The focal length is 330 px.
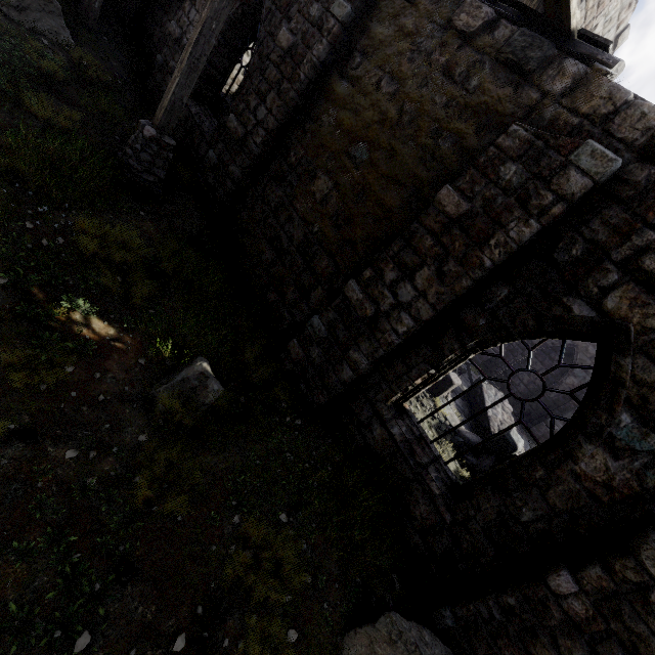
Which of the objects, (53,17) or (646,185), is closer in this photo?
(646,185)

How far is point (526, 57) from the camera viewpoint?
4.45 metres

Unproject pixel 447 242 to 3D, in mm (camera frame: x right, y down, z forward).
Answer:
(1721, -1223, 4688)

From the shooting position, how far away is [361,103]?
601 cm

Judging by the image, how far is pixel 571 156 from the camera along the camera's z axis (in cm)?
388

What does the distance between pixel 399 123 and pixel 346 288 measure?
2927mm

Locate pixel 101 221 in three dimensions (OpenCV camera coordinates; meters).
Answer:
(-3.90, -1.83, 5.66)

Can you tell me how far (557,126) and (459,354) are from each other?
327 centimetres

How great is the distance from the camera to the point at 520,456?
456cm

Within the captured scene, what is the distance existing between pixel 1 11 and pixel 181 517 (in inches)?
421

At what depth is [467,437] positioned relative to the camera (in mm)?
9336

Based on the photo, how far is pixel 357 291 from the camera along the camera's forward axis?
5.48m

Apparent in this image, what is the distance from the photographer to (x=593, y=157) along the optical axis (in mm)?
3764

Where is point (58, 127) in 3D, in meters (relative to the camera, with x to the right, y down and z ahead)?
(-5.44, -4.05, 6.63)

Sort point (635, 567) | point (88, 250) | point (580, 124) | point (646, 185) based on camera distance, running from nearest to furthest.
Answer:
1. point (635, 567)
2. point (646, 185)
3. point (580, 124)
4. point (88, 250)

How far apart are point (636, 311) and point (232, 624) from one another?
5468 mm

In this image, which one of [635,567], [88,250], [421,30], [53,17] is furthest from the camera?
[53,17]

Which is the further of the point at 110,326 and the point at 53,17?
the point at 53,17

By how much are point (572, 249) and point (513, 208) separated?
0.89 m

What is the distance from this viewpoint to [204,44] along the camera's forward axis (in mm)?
5797

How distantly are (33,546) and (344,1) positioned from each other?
8.96 m

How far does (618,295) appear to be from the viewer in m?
3.83

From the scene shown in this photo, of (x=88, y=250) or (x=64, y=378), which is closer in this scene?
(x=64, y=378)
